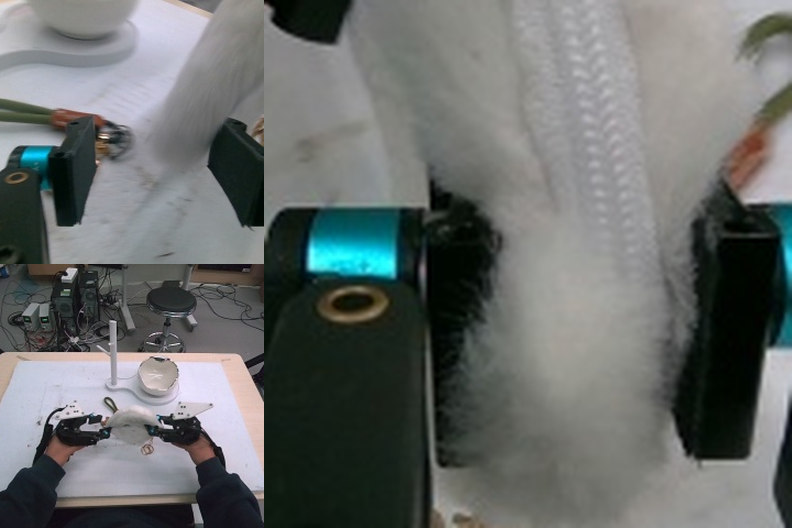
1. Is the white zipper at (x=575, y=88) nearer than 20 cm to the camera or not? Return a boolean.
true
2. Is point (x=499, y=330) nearer than 5.7 cm to the camera or not? Return a boolean.
false
3. Is point (x=579, y=88) nearer than 14 cm to the camera or not? Return a boolean.
true
4. Is point (x=375, y=443) nearer than 10 cm to the camera or not? Return a boolean.
true
5. Is point (x=627, y=197) nearer than 6 cm to the camera or not? Return a boolean.
false
6. Is point (x=545, y=507) nearer than 4 cm to the camera or not? Return a boolean.
false
7. How far off is point (x=491, y=382) from the white zipper at (x=575, y=88) (cm)? Digits only.
3
